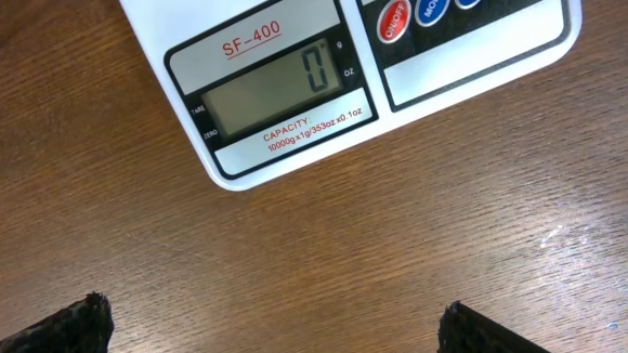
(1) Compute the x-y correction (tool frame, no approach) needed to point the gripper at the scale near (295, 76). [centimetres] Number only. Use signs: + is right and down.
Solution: [0.6, -5.4]
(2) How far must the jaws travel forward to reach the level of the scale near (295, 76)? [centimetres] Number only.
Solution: 7.0
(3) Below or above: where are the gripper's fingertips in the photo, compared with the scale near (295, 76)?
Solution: below
